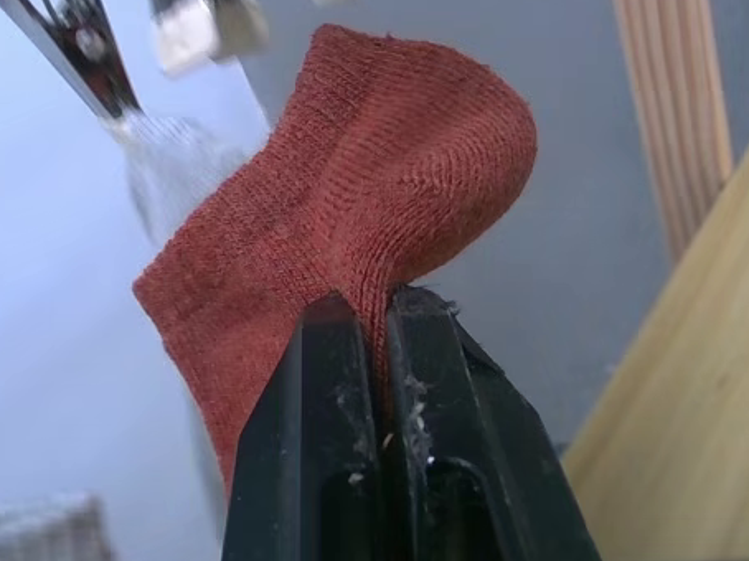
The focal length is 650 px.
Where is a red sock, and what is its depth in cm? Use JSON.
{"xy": [400, 147], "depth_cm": 11.4}
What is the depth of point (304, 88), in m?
0.125
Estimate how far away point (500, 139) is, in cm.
11.0
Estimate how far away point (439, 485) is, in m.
0.065
